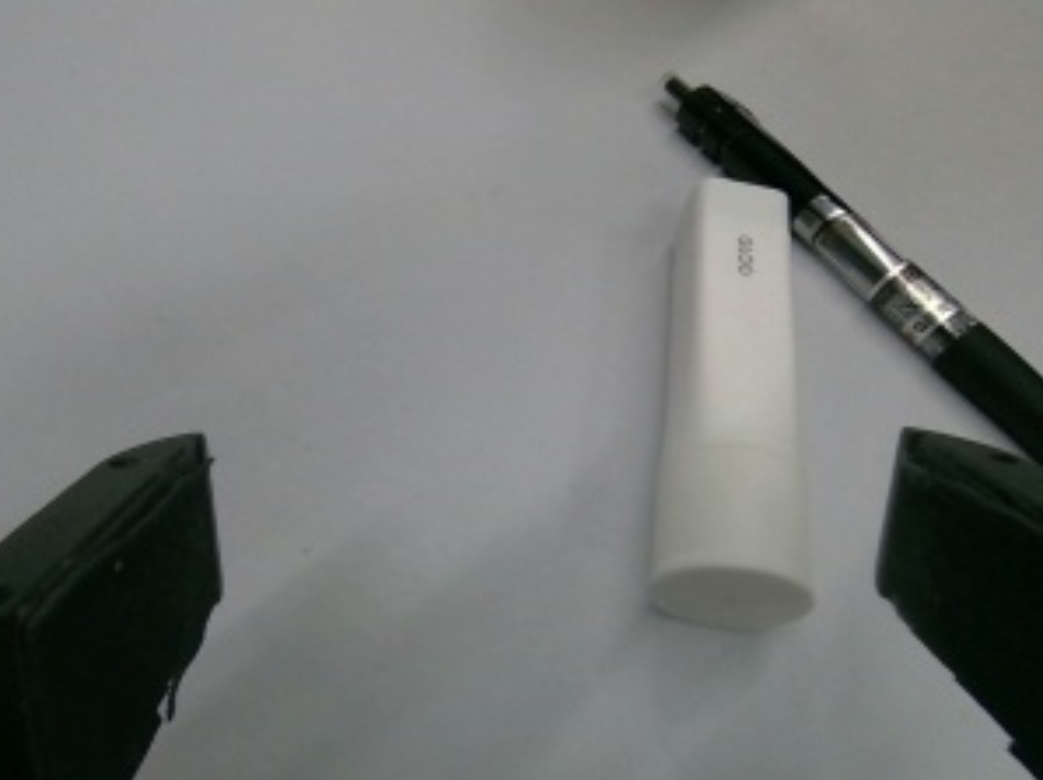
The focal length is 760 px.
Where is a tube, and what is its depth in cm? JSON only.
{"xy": [733, 421], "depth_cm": 12.5}
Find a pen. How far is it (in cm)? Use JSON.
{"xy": [936, 316], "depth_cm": 15.9}
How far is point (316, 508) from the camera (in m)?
0.13
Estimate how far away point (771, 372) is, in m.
0.13
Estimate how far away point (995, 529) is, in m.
0.07
